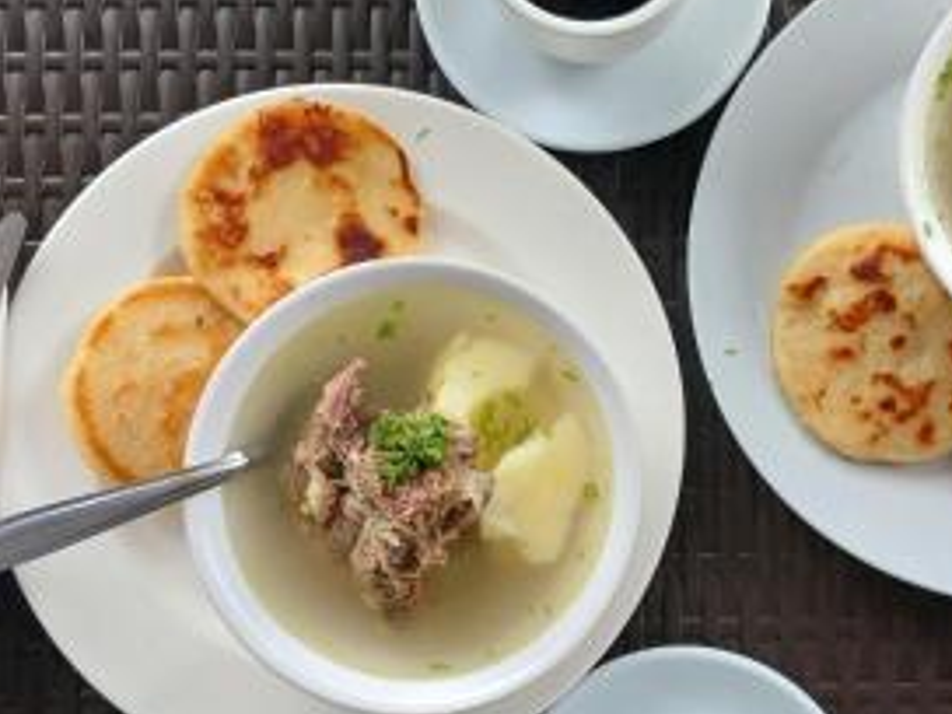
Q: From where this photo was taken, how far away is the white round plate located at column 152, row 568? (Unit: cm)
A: 112.1 cm
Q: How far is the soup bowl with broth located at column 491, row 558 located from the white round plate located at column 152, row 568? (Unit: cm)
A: 13.4 cm
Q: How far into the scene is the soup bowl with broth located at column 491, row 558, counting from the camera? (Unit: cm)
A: 111.5 cm
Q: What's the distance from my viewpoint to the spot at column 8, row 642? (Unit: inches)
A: 46.1 in
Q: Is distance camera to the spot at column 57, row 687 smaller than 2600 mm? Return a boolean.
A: true
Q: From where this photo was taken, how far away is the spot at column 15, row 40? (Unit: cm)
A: 120.1 cm
